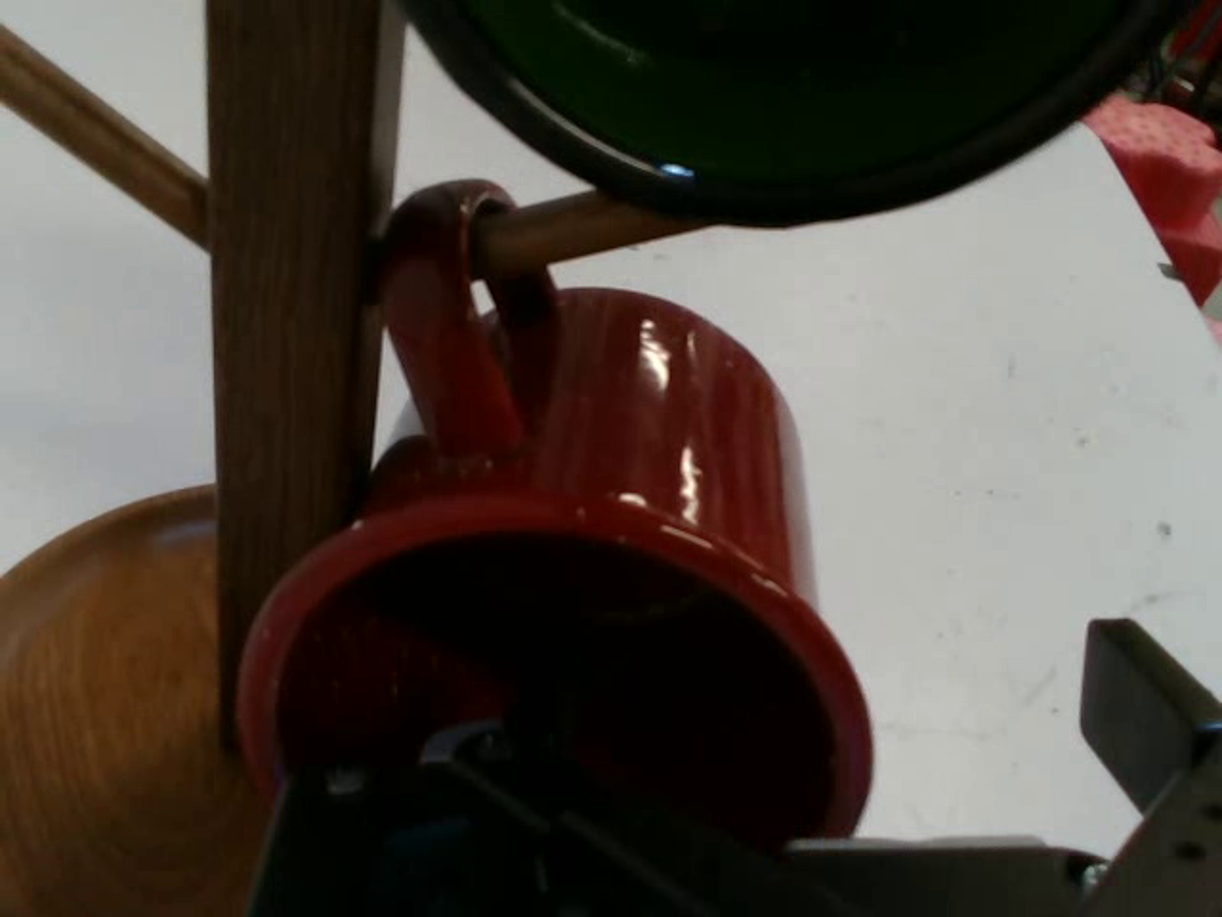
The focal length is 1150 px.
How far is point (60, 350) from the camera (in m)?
0.373
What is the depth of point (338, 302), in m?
0.177
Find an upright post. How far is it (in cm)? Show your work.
Pixel: (296, 287)
Opposite edges: (214, 368), (376, 367)
Size in the image = sqrt((376 - 214)^2 + (368 - 367)^2) = 162 px
Actual size ≈ 2.6 cm
Distance from the camera = focal length * actual size / size in the image = 1150 * 2.6 / 162 = 18.5 cm
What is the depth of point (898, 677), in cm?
33.1
